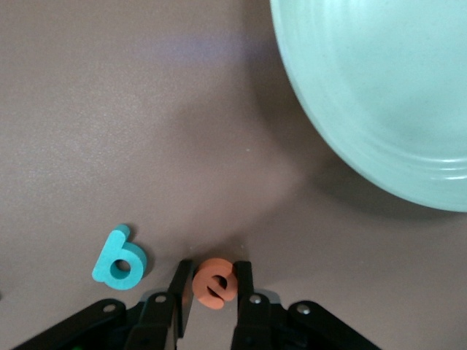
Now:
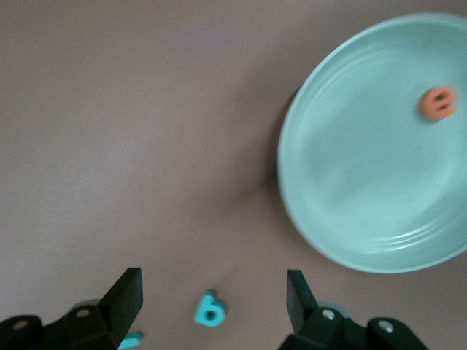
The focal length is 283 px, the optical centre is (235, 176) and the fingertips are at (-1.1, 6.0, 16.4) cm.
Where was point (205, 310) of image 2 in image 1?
[110, 258]
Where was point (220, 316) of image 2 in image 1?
[134, 271]
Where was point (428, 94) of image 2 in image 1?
out of view
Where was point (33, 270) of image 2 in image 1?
out of view
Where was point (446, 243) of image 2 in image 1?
out of view
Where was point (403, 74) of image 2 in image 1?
out of view
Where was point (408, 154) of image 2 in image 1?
out of view
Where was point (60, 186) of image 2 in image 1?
out of view
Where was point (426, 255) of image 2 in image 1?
out of view
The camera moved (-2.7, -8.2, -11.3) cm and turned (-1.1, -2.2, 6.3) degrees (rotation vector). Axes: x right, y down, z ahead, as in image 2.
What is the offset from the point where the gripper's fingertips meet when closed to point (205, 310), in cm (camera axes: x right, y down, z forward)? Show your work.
Same point in image 1: (110, 258)
Lens distortion: small
Corrected for the turn = (110, 258) rotated by (1.1, 2.2, -6.3) degrees = (133, 263)
Shift in x = 133 - 205 = -72 px
Pixels from centre = 133 - 235 = -102 px
Depth = (focal length × move right - pixels from centre × move ahead) / shift = (283 × (-2.7) - (-102) × (-11.3)) / (-72) = (-764.1 - 1152.6) / (-72) = -1916.7 / (-72) = 26.6 cm
Right of the camera ≈ -2.9 cm
Down from the camera ≈ 12.7 cm
From the fingertips = (right, down, depth) - fingertips = (-2.9, 12.7, 26.6) - (-1.1, 6.0, 16.4) = (-1.8, 6.7, 10.2) cm
Would closing now pinch that exact spot? no
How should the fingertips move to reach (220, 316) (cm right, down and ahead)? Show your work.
Same point in image 1: (134, 271)
Lens distortion: small
Corrected for the turn = (134, 271) rotated by (1.1, 2.2, -6.3) degrees = (157, 274)
Shift in x = 157 - 220 = -63 px
Pixels from centre = 157 - 235 = -78 px
Depth = (focal length × move right - pixels from centre × move ahead) / shift = (283 × (-2.7) - (-78) × (-11.3)) / (-63) = (-764.1 - 881.4) / (-63) = -1645.5 / (-63) = 26.1 cm
Right of the camera = (x - centre x) × depth / focal length = (220 - 235) × 26.1 / 283 = -1.4 cm
Down from the camera = (y - centre y) × depth / focal length = (316 - 176) × 26.1 / 283 = 12.9 cm
From the fingertips = (right, down, depth) - fingertips = (-1.4, 12.9, 26.1) - (-1.1, 6.0, 16.4) = (-0.3, 6.9, 9.7) cm
Would closing now pinch that exact spot? no
